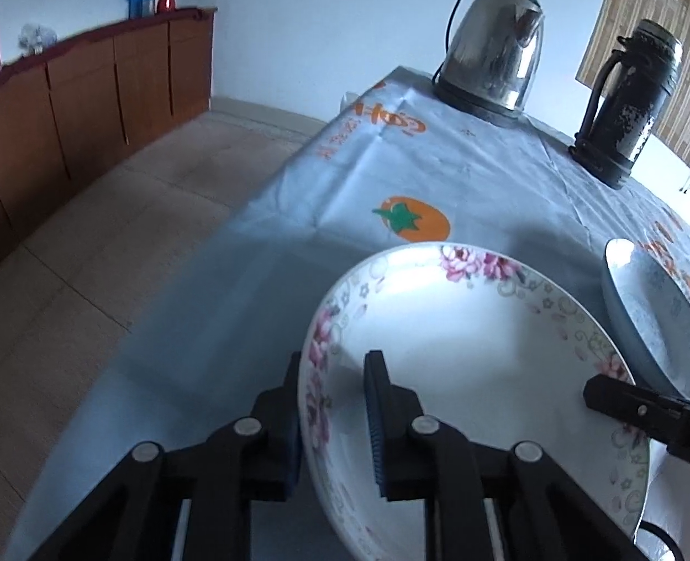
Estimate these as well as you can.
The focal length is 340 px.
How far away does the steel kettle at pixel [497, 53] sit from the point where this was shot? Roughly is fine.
The camera sees the steel kettle at pixel [497, 53] at a depth of 0.40 m.
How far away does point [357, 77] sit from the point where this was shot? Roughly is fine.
The camera sees point [357, 77] at a depth of 1.69 m.
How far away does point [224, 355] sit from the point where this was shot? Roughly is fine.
The camera sees point [224, 355] at a depth of 0.14 m.
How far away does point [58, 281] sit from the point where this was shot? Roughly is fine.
The camera sees point [58, 281] at a depth of 0.99 m.
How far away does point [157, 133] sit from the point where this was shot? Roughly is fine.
The camera sees point [157, 133] at a depth of 1.69 m.
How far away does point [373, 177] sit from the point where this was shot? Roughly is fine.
The camera sees point [373, 177] at a depth of 0.26 m.
